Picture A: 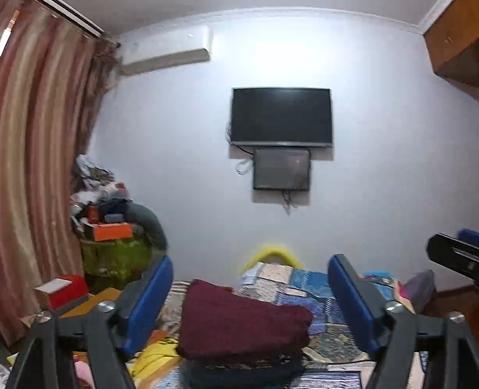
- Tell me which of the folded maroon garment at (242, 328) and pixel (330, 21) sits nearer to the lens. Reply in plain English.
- The folded maroon garment at (242, 328), by the look of it.
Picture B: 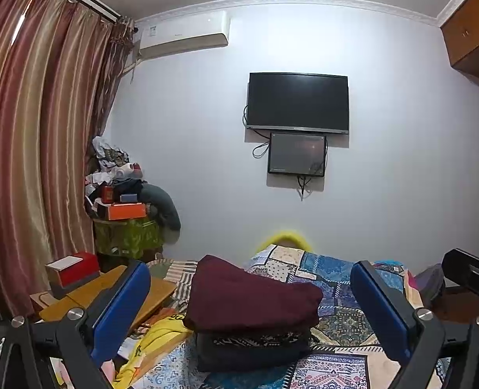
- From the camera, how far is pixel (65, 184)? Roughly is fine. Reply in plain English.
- Roughly 5 feet from the viewpoint.
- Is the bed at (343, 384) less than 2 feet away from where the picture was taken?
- yep
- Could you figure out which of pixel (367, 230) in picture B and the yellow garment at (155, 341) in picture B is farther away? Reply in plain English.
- Looks like pixel (367, 230) in picture B.
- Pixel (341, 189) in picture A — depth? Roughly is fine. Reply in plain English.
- Close to 5 feet.
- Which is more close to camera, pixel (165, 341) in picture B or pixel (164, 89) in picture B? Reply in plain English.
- Pixel (165, 341) in picture B is nearer.
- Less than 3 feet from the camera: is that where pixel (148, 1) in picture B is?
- nope
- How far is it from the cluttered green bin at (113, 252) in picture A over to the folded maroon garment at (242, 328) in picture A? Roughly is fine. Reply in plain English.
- I get 4 feet.
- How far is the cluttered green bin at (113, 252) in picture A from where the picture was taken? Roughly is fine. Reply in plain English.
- 5 feet or so.
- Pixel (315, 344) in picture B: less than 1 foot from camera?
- nope
